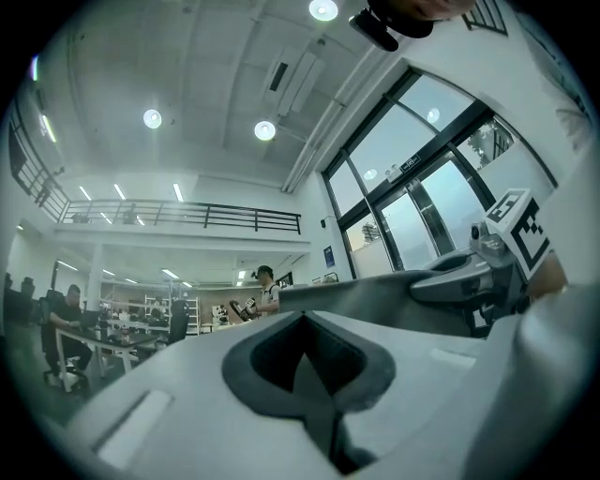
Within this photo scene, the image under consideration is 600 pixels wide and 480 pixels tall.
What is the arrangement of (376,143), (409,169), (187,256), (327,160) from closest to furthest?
(409,169) → (376,143) → (187,256) → (327,160)

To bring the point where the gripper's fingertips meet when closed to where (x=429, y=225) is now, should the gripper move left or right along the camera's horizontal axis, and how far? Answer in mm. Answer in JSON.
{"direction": "right", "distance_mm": 1754}

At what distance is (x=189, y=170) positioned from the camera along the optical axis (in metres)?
3.103

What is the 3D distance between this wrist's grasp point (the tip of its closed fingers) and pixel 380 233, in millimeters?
2477

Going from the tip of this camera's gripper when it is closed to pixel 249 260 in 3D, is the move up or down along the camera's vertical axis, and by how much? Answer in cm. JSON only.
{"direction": "down", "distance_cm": 51.8}

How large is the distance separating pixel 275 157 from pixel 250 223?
94.65 inches

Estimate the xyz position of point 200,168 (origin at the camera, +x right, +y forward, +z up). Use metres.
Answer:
(-2.880, 3.269, 2.115)

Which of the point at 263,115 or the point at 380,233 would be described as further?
the point at 263,115

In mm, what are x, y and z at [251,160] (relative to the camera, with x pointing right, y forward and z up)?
(-1619, 4148, 2686)

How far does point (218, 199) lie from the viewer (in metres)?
3.352

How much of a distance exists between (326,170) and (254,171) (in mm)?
2231

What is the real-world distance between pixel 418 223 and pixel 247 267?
186.84 inches

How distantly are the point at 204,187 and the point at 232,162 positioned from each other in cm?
122.2

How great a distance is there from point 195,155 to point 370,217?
5.064 meters

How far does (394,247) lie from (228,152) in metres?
5.210

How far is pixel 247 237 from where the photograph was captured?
9.907 ft

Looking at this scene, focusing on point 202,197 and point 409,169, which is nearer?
point 409,169

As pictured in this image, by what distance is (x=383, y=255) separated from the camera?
7.201 ft

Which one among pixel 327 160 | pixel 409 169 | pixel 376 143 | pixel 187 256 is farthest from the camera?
pixel 327 160

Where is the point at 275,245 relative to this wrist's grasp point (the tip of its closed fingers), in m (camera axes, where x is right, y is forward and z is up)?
(-0.622, 3.230, -0.025)

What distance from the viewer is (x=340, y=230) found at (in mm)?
3095

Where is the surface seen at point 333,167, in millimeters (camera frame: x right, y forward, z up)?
(864, 3451, 1990)

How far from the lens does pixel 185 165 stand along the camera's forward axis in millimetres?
3073

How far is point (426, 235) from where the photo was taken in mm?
1576

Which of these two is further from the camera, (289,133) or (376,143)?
(289,133)

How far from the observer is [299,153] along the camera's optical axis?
4026mm

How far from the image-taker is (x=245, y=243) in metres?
3.048
